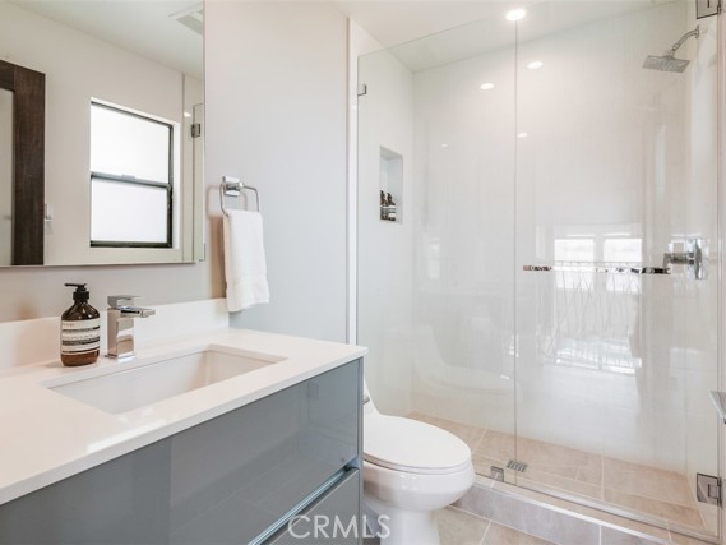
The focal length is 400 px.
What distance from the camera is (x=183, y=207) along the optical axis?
127 cm

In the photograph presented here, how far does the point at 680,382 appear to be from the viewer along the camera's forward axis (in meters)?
1.87

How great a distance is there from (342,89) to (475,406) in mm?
1922

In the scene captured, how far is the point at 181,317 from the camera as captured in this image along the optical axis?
126 cm

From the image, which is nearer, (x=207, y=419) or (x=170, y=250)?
(x=207, y=419)

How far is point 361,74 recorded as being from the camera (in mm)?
2176

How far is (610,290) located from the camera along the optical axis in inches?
80.5

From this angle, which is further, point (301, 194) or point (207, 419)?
point (301, 194)

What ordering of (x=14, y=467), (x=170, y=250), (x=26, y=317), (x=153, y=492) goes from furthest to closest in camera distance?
(x=170, y=250) → (x=26, y=317) → (x=153, y=492) → (x=14, y=467)

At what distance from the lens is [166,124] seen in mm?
1210

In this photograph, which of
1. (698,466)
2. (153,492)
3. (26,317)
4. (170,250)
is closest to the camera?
(153,492)

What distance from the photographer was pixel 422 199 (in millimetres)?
2495

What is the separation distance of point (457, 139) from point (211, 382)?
1949 mm

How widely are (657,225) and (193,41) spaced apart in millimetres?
2143

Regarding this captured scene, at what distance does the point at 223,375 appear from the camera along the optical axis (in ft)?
3.77

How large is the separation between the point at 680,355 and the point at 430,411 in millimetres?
1311

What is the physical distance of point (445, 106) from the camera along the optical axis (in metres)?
2.42

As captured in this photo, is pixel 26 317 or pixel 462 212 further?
pixel 462 212

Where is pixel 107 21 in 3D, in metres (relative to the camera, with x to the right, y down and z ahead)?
(-0.70, -0.69, 1.08)

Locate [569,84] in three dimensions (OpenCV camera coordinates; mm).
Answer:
(1094, -993, 2108)

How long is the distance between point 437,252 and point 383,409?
1.00m

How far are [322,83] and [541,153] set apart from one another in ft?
4.05

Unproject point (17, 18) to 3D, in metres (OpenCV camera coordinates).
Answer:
(-0.80, -0.59, 0.91)
